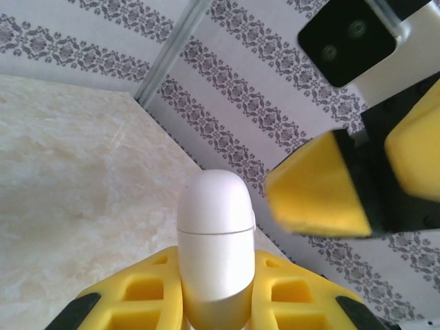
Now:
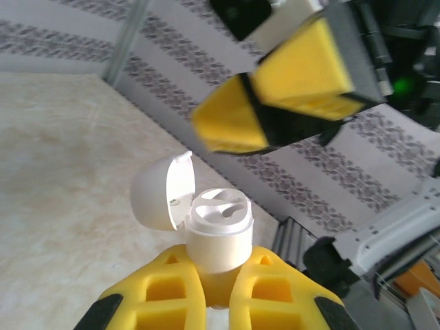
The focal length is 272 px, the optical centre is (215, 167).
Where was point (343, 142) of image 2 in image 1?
hidden
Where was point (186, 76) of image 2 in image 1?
[222, 104]
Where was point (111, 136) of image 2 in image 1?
[133, 158]
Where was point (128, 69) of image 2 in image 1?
[162, 91]
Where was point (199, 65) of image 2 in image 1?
[237, 94]
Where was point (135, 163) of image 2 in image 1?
[154, 192]
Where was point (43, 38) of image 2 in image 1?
[80, 50]
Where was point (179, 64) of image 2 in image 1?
[216, 91]
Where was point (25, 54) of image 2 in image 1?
[58, 64]
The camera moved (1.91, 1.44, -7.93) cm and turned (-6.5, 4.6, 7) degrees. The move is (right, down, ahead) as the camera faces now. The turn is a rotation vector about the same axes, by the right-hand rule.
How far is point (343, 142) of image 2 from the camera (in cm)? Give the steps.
In image 1: hidden, so can't triangulate
Estimated depth: about 71.0 cm
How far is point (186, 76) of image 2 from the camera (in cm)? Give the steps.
In image 1: (222, 104)
Lens distortion: small
Corrected for the turn = (222, 104) rotated by (6.5, -4.6, -7) degrees = (190, 71)
Shift in y = 71 - 76 = -5 px, too small to triangulate
Estimated depth: about 81.0 cm
